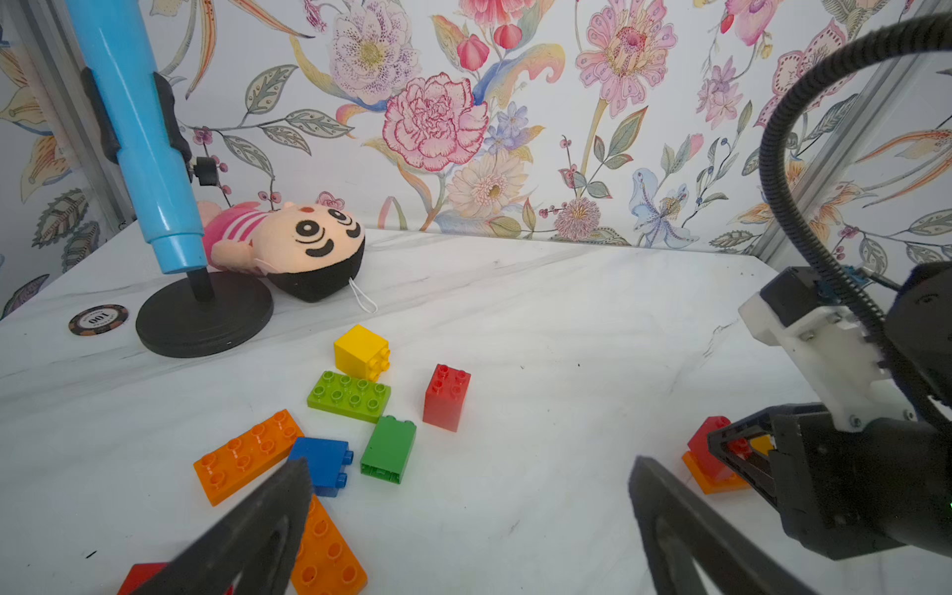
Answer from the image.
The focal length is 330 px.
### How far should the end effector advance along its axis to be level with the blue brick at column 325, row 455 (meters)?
~0.102 m

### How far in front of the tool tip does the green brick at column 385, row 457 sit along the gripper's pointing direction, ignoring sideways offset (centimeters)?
~10.6 cm

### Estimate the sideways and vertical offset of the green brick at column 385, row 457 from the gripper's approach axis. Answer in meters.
Left: 0.064 m; down: 0.127 m

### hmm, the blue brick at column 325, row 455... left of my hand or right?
Left

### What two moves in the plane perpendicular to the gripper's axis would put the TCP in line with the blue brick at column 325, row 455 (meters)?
Left: 0.106 m; down: 0.121 m

